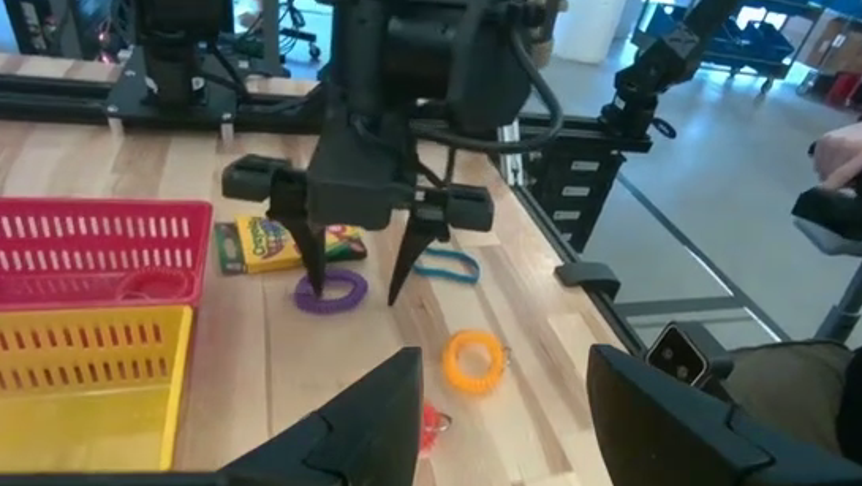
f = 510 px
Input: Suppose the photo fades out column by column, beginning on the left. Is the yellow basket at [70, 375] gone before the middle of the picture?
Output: Yes.
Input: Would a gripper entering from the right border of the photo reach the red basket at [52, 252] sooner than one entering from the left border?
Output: No.
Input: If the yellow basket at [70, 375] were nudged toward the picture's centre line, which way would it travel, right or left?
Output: Right.
